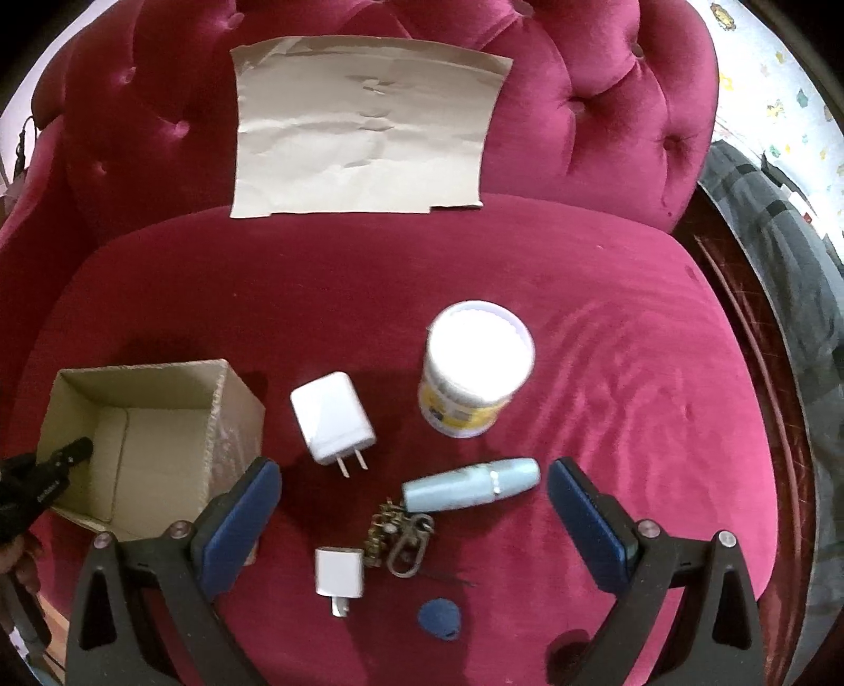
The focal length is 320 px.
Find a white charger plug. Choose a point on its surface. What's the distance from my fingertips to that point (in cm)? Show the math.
Where the fingertips would meet: pixel (418, 456), depth ≈ 12.9 cm
White charger plug: pixel (330, 416), depth ≈ 19.8 cm
Ahead = object depth − fingertip depth = 19.8 − 12.9 = 6.9 cm
Right of the fingertips ≈ -5.5 cm
Down from the fingertips ≈ -0.5 cm
Distance = √(ahead² + right² + down²) = √(6.9² + (-5.5)² + (-0.5)²) = 8.8 cm
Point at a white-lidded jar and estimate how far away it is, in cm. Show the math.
Location: (475, 369)
Edges: (428, 336), (510, 399)
Size in the image = √((510 − 428)² + (399 − 336)²) = 103 px
Actual size ≈ 5.3 cm
Depth = focal length × actual size ÷ size in the image = 320 × 5.3 ÷ 103 = 16.5 cm
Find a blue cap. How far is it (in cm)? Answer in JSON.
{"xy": [440, 618], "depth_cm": 15.8}
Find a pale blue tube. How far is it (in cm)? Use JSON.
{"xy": [469, 487], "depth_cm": 18.4}
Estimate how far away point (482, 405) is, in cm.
16.2
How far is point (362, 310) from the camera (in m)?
0.264
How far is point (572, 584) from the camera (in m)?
0.171
